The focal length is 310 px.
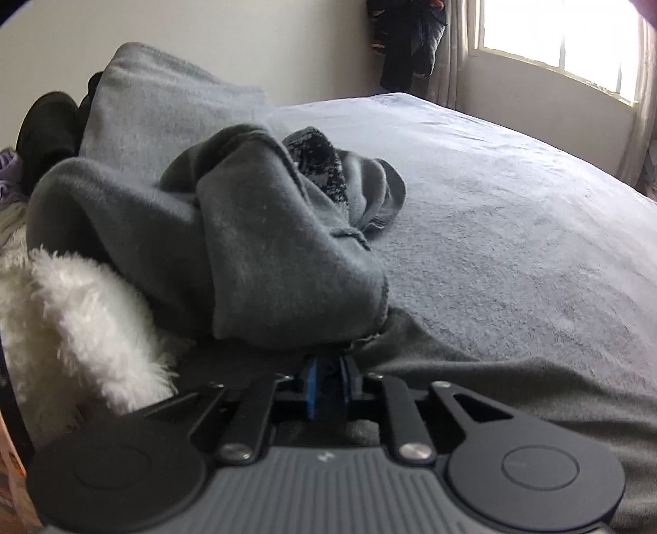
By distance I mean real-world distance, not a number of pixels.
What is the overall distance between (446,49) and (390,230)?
2179 mm

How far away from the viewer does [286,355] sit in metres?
0.16

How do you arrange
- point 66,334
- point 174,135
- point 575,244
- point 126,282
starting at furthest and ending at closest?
point 575,244, point 174,135, point 126,282, point 66,334

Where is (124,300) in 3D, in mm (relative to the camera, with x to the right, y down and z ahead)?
(-80, 4, 104)

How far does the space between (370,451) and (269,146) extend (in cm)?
13.4

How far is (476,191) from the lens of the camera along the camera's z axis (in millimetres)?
385

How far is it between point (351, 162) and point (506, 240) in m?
0.18

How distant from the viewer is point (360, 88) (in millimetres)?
1826

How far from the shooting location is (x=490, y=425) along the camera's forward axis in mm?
66

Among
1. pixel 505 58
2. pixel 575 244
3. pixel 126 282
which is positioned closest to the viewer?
pixel 126 282

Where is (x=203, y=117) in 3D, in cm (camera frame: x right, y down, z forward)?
(-12.0, -16.8, 24.9)

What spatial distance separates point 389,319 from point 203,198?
0.12 metres

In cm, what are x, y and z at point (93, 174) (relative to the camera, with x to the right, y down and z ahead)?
(-9.2, -4.5, 8.9)

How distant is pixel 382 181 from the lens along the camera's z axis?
0.951 feet

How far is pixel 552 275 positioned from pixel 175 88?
16.89 inches

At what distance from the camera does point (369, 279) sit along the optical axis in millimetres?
159

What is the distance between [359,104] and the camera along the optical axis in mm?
940

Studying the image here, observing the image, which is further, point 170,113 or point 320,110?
point 320,110

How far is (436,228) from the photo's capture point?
0.29m

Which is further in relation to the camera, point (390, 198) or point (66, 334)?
point (390, 198)

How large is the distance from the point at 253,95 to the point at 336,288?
0.35 meters

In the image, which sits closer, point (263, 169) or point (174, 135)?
point (263, 169)

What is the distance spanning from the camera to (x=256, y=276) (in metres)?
0.12
